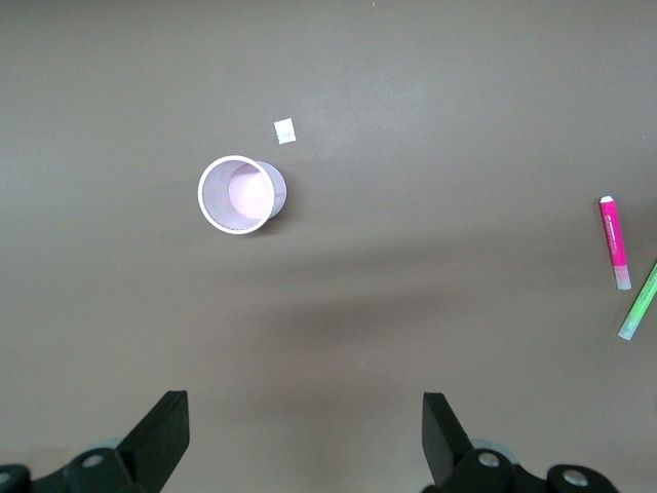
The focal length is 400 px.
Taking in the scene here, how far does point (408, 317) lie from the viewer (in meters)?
0.58

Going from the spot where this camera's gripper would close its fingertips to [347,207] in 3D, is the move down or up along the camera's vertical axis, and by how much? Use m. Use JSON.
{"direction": "up", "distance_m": 0.122}

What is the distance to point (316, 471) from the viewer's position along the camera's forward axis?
0.64 meters

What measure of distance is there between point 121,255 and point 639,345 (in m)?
0.76

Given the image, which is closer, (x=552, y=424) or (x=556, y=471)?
(x=556, y=471)

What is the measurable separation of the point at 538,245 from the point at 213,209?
439 mm

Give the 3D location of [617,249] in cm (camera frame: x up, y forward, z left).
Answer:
(0.3, 53.2, -38.5)

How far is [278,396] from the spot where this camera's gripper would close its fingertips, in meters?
0.49

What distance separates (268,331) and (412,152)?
33.0cm

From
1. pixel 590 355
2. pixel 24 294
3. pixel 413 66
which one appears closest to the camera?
pixel 413 66

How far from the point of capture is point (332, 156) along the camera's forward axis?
541mm

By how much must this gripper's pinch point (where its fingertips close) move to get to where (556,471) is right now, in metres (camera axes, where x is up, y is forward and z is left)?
(0.007, -0.066, -0.066)

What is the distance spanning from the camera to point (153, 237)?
580 mm

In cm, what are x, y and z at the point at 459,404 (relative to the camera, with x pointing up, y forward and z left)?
(-23.2, 60.0, -19.4)

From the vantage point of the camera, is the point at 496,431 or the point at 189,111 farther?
the point at 496,431

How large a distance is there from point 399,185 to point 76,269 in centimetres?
49.6

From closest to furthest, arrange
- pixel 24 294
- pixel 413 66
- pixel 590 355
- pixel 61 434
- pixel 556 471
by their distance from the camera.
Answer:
pixel 556 471 → pixel 413 66 → pixel 590 355 → pixel 24 294 → pixel 61 434

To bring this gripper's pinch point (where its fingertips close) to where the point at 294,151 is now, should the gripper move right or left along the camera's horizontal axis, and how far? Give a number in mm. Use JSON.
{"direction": "left", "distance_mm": 41}

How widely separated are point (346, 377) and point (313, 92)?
1.350 ft

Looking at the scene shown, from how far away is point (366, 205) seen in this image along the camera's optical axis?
0.55 metres

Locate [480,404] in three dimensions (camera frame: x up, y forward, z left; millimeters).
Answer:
(-231, 598, -226)

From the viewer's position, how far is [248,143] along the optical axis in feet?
1.79

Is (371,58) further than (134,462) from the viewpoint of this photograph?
Yes

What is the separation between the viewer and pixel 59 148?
56.3 cm

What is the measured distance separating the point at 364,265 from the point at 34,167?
498mm

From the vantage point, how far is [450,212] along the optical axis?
1.789 feet

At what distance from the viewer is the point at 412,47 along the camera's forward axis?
1.664 feet
